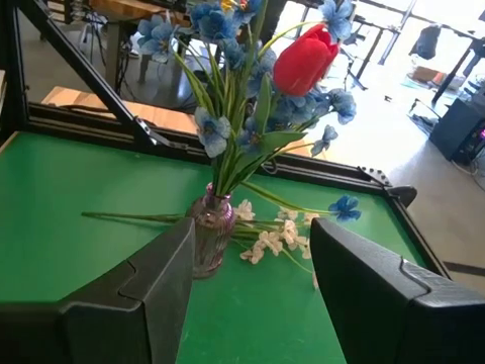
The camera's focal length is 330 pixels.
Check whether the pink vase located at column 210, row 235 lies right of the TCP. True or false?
False.
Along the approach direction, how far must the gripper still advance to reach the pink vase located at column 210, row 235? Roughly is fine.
About 9 inches.
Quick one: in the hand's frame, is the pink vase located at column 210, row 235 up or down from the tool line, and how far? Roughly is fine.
Down 5 inches.
